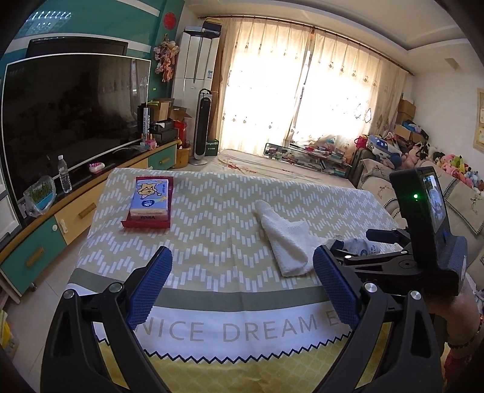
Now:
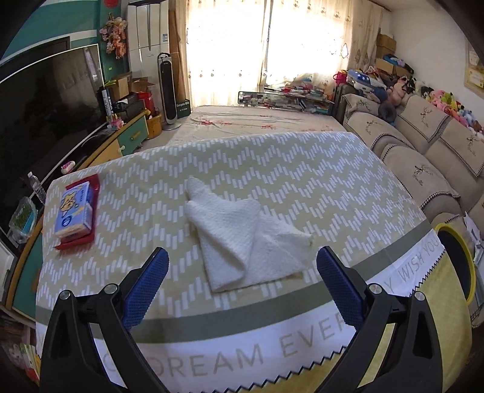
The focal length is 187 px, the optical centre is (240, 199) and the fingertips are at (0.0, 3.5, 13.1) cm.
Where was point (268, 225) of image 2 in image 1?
[313, 241]
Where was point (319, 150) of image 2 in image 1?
[345, 201]
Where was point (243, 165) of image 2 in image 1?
[293, 202]
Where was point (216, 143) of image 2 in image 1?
[275, 182]
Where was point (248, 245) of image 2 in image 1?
[306, 248]
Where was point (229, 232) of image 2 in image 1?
[293, 238]
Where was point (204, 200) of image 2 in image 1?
[272, 216]
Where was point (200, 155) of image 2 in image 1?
[263, 187]
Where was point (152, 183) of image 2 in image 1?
[226, 199]
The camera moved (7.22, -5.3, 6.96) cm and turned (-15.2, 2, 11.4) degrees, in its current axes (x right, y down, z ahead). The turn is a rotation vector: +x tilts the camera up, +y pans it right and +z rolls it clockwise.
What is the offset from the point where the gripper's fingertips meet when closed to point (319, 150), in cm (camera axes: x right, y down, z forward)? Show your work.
Match in image 1: (345, 201)
Lens distortion: too large to triangulate
Depth ≈ 28.4 cm
Right of the camera ≈ 13.3 cm
Down from the camera ≈ -8.1 cm
Offset = (right, down, depth) − fingertips = (13.3, -8.1, 28.4) − (0.0, 3.5, 13.1) = (13.3, -11.6, 15.3) cm
If I closed now, would that point be between the fingertips? no
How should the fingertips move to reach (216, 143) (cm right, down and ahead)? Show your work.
Match in image 1: (275, 182)
Lens distortion: small
Without the rotation = (275, 182) rotated by (15.2, -2, -11.4) degrees = (261, 124)
Disparity in x = 261 − 216 = 45 px
Pixels from centre = 261 − 240 = 21 px
Depth = (focal length × move right − pixels from centre × move ahead) ÷ disparity = (187 × 7.22 − 21 × 6.96) ÷ 45 = (1350.14 − 146.16) ÷ 45 = 1203.98 ÷ 45 = 26.8 cm
Right of the camera ≈ -3.6 cm
Down from the camera ≈ -8.3 cm
Offset = (right, down, depth) − fingertips = (-3.6, -8.3, 26.8) − (0.0, 3.5, 13.1) = (-3.6, -11.8, 13.7) cm
If I closed now, would that point be between the fingertips? no
